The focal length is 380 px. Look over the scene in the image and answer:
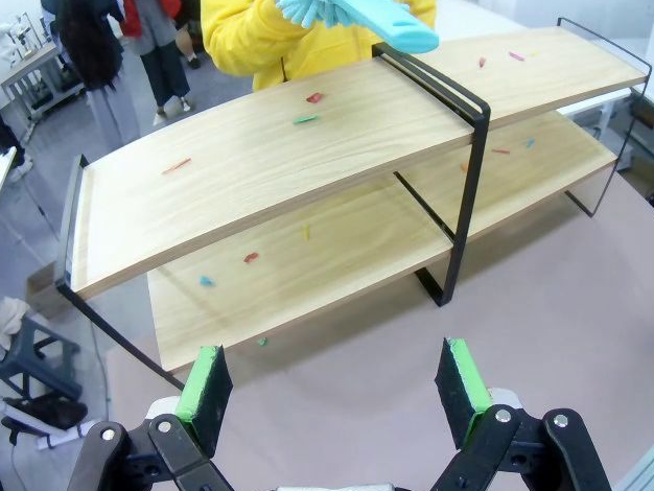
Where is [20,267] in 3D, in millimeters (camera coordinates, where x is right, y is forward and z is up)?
(-2203, 2085, -151)

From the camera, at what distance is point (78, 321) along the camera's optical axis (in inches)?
67.11

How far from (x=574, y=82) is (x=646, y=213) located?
50.2 cm

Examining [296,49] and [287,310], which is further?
[296,49]

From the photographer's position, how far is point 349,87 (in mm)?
403

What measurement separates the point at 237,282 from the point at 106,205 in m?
0.200

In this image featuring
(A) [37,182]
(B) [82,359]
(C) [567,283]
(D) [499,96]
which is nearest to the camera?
(D) [499,96]

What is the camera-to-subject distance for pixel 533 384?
0.488 meters

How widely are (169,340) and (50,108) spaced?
5.305 meters

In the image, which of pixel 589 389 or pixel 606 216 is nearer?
pixel 589 389

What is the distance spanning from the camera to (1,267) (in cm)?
212.5

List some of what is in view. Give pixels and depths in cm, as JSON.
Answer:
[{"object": "shelves", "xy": [263, 153], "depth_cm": 34.6}]

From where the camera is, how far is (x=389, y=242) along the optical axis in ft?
1.603

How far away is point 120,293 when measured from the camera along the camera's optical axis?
5.913 feet

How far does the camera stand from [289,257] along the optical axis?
0.494m

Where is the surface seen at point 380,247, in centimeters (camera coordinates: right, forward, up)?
(6.9, 48.6, -0.2)

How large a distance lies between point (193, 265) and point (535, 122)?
64.1 cm

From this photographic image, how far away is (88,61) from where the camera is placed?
5.839 ft
